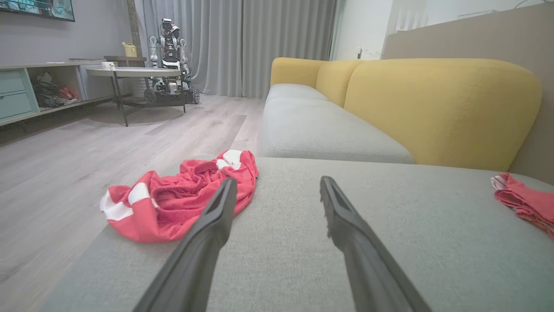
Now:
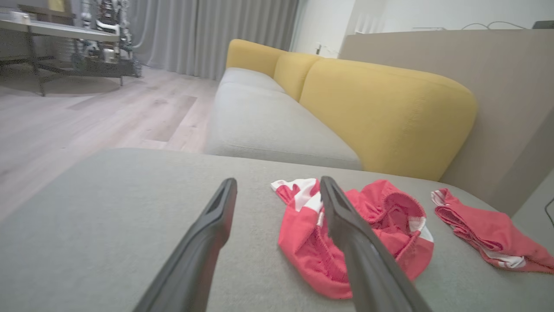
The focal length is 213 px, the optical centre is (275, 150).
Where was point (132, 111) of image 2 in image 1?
[194, 132]
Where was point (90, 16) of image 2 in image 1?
[156, 57]
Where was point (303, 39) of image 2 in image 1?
[343, 46]
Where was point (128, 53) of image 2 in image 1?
[188, 84]
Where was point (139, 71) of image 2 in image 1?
[197, 98]
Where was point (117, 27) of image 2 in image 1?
[178, 63]
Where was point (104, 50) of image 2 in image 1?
[169, 84]
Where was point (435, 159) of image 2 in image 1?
[499, 148]
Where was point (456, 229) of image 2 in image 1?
[518, 210]
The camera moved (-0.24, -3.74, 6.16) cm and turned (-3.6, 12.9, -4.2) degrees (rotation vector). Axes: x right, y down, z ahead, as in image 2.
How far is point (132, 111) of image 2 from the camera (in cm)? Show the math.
Match in image 1: (194, 132)
Lens distortion: small
With the camera's turn undone = (194, 132) rotated by (3.6, -12.9, 4.2) degrees = (134, 107)
Shift in y = 107 - 111 = -4 px, too small to triangulate
Depth ≈ 156.5 cm
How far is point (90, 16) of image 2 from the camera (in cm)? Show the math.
Match in image 1: (156, 57)
Lens distortion: too large to triangulate
Depth ≈ 209.0 cm
